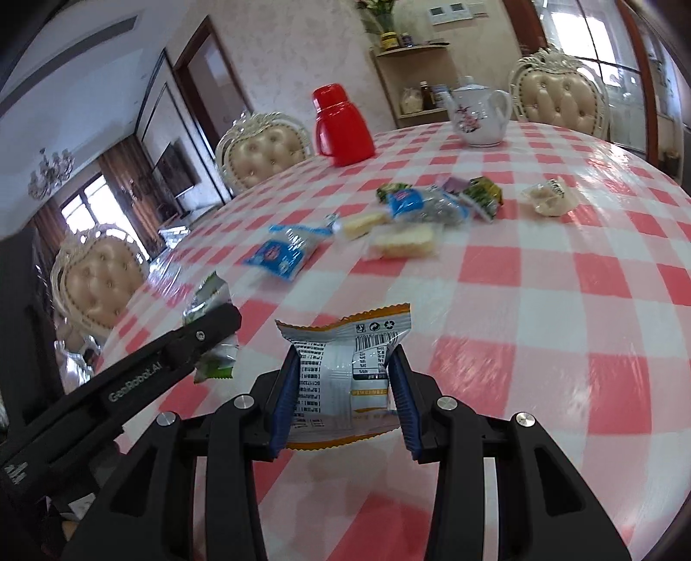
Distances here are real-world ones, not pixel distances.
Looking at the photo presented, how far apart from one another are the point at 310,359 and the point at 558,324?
0.167m

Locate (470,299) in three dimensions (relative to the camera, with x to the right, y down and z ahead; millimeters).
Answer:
(95, 10, 191)

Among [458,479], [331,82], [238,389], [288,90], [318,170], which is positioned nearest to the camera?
[458,479]

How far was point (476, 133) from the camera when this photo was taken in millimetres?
448

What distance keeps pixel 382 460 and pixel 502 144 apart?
0.630 metres

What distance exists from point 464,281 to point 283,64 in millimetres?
1669

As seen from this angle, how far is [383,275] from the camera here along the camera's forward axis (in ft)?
0.817

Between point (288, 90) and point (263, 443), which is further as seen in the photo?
point (288, 90)

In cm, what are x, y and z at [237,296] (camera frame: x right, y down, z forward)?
(-13.7, 1.2, 31.5)

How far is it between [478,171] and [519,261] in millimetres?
258

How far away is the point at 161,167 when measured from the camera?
3.116 meters

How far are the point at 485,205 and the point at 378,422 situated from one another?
254 mm

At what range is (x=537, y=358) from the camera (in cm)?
13.3

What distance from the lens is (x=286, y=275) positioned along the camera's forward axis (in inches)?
11.25

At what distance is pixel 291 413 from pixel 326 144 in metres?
0.691

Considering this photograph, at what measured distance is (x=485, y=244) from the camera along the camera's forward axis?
23.3 cm

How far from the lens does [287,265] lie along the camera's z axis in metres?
0.288

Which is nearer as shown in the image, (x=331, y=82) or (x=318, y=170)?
(x=318, y=170)

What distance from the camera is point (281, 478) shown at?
0.423ft

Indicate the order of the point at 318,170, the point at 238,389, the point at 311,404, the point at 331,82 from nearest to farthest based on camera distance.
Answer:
the point at 311,404, the point at 238,389, the point at 318,170, the point at 331,82

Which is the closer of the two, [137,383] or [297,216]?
[137,383]

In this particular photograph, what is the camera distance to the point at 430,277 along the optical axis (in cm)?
22.6

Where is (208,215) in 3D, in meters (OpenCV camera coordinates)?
(-1.640, -0.853, 2.772)
